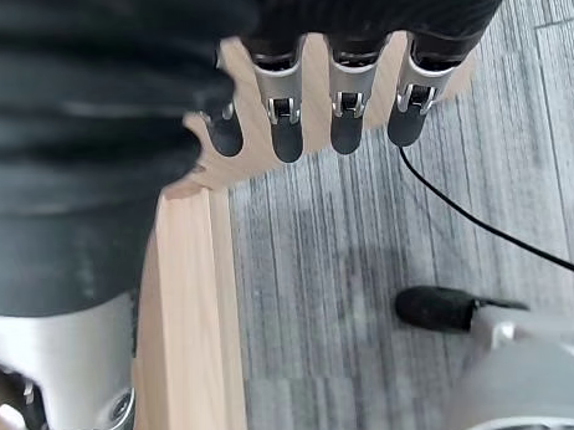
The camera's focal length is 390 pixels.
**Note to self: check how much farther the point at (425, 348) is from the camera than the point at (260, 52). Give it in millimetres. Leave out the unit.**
468

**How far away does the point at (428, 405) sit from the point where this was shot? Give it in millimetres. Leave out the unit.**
576

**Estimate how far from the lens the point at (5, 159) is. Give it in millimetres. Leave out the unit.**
49

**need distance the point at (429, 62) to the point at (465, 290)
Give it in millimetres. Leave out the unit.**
535

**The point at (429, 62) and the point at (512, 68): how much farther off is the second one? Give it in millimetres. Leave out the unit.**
482

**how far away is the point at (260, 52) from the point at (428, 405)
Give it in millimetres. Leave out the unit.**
604

